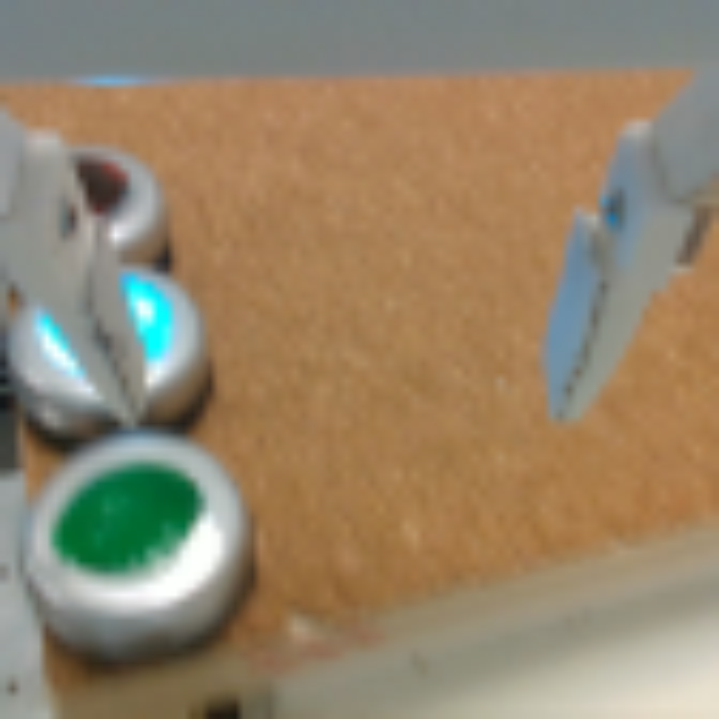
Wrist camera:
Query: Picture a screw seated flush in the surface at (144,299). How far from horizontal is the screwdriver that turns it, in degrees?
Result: 73°
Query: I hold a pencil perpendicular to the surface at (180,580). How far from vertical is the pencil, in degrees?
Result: 30°
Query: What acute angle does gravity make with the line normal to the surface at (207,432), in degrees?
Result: 0°
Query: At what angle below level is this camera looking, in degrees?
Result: 51°
